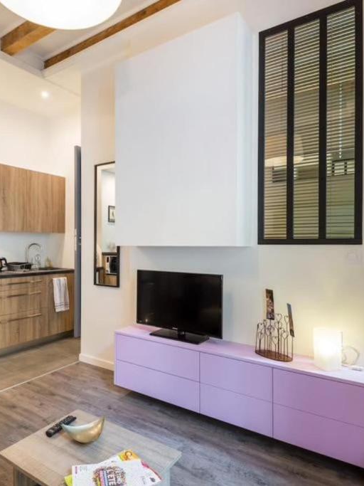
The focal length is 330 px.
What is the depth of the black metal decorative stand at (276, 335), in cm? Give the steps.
Opposite edges: (277, 313), (277, 361)
Actual size across the line of sight ≈ 35.6 cm
Size in the image = 361 − 313 = 48 px
Depth = focal length × actual size ÷ size in the image = 330 × 35.6 ÷ 48 = 244.8 cm
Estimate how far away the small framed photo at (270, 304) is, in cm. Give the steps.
Opposite edges: (269, 288), (270, 320)
Actual size across the line of sight ≈ 23.1 cm
Size in the image = √((270 − 269)² + (320 − 288)²) = 32 px
Depth = focal length × actual size ÷ size in the image = 330 × 23.1 ÷ 32 = 238.2 cm
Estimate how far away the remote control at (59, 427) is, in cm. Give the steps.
Opposite edges: (45, 435), (74, 416)
Actual size across the line of sight ≈ 17.1 cm
Size in the image = √((74 − 45)² + (435 − 416)²) = 35 px
Depth = focal length × actual size ÷ size in the image = 330 × 17.1 ÷ 35 = 161.2 cm
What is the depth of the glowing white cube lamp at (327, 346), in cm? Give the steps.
Opposite edges: (327, 328), (327, 370)
Actual size across the line of sight ≈ 26.5 cm
Size in the image = 370 − 328 = 42 px
Depth = focal length × actual size ÷ size in the image = 330 × 26.5 ÷ 42 = 208.2 cm
